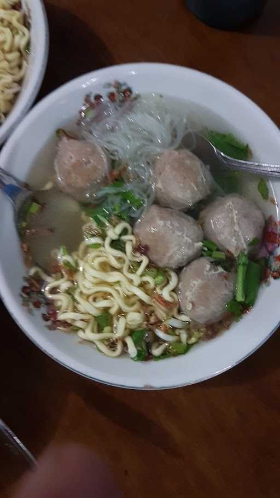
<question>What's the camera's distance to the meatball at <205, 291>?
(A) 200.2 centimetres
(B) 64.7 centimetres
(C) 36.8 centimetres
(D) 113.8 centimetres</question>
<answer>C</answer>
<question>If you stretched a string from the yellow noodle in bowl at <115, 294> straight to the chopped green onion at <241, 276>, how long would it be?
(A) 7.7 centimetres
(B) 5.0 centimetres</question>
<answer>A</answer>
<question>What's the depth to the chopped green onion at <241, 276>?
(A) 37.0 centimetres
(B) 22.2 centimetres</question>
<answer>A</answer>
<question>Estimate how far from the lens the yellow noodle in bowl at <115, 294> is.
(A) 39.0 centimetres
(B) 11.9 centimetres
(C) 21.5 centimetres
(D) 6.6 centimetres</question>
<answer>A</answer>
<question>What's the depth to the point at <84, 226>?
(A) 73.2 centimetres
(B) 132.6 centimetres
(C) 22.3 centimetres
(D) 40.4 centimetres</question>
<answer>D</answer>
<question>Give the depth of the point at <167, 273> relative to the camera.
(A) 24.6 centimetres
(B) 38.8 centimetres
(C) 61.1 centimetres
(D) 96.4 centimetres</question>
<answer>B</answer>
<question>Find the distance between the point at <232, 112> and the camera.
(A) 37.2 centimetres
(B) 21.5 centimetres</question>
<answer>A</answer>
